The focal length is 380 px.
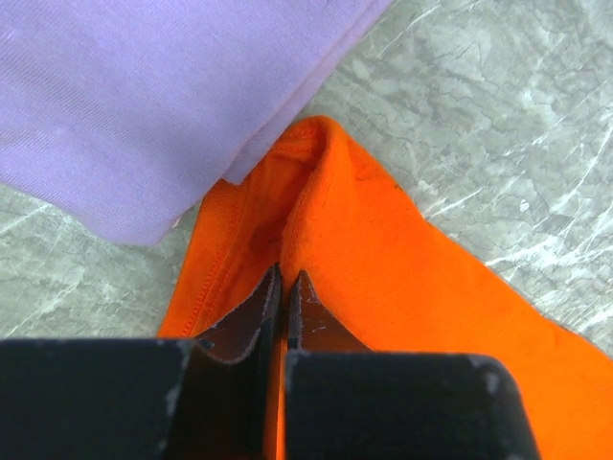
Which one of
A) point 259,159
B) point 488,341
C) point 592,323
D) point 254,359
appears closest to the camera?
point 254,359

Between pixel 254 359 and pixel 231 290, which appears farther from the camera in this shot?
pixel 231 290

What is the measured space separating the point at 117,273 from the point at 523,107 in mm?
215

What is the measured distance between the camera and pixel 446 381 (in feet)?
0.104

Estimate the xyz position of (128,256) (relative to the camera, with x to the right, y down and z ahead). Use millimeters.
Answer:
(-78, 11, 164)

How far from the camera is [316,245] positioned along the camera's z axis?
6.63 inches

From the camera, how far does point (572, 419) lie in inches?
11.08

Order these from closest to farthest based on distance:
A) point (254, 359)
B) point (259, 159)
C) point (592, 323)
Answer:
point (254, 359), point (259, 159), point (592, 323)

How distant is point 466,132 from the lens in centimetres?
18.8

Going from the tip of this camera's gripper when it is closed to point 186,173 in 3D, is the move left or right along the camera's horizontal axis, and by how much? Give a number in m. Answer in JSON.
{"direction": "left", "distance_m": 0.033}

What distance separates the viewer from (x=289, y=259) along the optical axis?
0.153m

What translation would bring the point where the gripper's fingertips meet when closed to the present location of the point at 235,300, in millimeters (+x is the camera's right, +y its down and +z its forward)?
(-27, 15, 29)

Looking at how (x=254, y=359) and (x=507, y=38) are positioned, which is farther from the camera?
(x=507, y=38)

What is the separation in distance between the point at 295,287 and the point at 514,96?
0.509 ft

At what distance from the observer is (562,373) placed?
0.860 feet

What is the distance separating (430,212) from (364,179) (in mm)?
47

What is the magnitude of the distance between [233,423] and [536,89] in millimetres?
213

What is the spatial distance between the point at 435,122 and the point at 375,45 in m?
0.047

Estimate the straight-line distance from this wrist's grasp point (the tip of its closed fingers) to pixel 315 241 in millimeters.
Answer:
25

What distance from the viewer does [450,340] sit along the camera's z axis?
0.726 ft

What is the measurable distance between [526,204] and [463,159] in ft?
0.179

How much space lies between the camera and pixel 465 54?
0.174 m

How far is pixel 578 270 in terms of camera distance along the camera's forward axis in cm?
24.5

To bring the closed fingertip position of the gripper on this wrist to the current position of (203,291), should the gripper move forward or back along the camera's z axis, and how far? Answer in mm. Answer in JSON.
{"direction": "forward", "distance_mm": 21}

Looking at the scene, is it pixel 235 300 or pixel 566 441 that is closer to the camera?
pixel 235 300

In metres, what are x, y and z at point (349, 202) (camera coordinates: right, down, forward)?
(0.020, -0.014, 0.173)

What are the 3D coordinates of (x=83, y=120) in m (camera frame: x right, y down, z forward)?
(-0.065, -0.033, 0.109)
